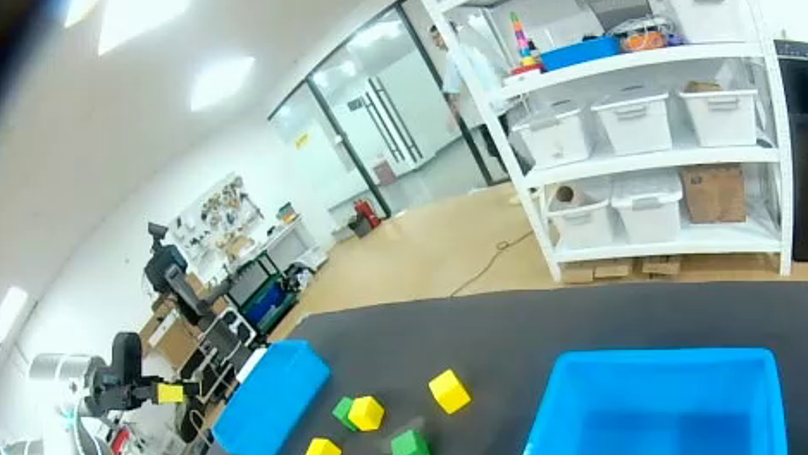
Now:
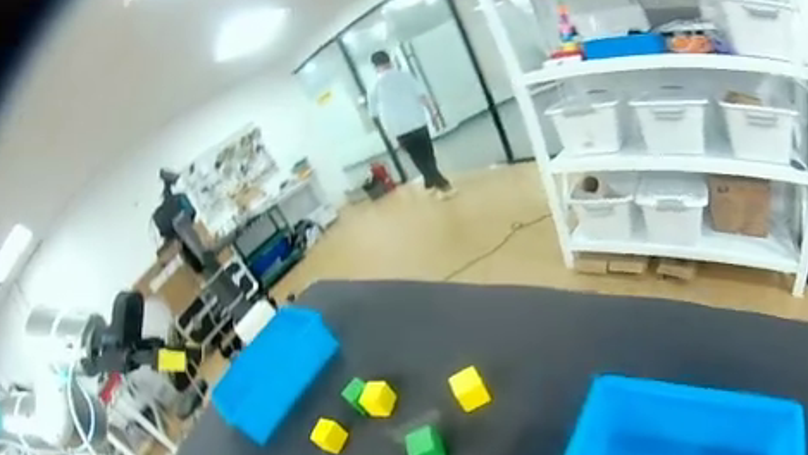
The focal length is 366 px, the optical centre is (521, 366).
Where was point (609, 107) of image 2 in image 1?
[573, 116]
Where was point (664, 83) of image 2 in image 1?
[624, 84]
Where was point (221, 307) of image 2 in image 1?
[221, 357]
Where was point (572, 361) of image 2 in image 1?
[545, 353]
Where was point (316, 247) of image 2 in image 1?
[308, 290]
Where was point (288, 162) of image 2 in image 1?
[273, 208]
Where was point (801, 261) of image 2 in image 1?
[783, 238]
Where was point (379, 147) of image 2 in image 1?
[361, 184]
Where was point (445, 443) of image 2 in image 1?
[429, 446]
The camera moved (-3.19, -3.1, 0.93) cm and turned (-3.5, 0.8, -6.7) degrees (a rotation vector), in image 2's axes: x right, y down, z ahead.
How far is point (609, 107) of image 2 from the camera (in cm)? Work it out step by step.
In image 1: (573, 116)
Lens distortion: too large to triangulate
Depth by eye ≈ 108.1 cm
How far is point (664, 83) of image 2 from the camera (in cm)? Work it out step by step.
In image 1: (624, 84)
Lens distortion: too large to triangulate
Depth by eye ≈ 118.2 cm
